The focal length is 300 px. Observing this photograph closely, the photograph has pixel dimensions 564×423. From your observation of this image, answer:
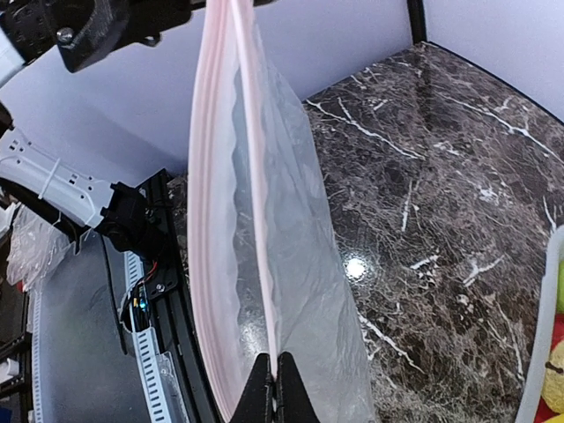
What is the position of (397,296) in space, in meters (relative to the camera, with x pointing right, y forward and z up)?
(0.152, 0.338, -0.103)

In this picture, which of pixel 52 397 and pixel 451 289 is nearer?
pixel 451 289

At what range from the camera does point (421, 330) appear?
11.97 inches

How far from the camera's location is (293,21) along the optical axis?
51.8 centimetres

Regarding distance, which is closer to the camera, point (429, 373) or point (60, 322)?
point (429, 373)

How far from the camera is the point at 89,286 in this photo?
21.51 inches

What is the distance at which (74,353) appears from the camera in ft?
1.529

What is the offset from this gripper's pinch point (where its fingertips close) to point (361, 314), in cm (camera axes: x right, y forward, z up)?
(10.7, 25.0, -7.3)

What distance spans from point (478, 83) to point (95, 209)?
2.321ft

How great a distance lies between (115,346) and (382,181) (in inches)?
20.46

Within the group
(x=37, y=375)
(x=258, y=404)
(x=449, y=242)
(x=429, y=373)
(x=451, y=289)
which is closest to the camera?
(x=258, y=404)

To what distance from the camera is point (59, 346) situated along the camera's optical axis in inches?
19.31

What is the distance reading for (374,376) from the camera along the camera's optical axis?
29.7 cm

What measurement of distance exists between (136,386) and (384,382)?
36.6 cm

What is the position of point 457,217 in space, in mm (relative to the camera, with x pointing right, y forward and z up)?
(250, 358, -7)

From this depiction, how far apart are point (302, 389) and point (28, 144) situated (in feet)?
1.492

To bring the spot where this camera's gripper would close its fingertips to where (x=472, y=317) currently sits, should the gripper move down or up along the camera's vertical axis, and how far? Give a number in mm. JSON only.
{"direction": "down", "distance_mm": 72}

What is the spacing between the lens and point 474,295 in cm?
29.8

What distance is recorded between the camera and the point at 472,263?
1.043 ft

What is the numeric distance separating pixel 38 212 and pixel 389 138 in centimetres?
75.9

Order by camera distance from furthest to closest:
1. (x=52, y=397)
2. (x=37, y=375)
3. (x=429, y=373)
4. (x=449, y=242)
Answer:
(x=37, y=375)
(x=52, y=397)
(x=449, y=242)
(x=429, y=373)

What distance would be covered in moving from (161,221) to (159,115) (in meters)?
0.216

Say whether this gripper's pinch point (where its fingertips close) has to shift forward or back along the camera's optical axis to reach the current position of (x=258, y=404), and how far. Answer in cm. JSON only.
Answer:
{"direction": "back", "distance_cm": 3.1}

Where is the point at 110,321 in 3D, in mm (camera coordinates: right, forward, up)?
(-300, 476, -201)

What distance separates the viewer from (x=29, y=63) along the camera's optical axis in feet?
0.589

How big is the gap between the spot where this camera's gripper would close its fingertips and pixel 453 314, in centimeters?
30.2

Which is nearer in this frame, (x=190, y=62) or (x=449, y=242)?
(x=449, y=242)
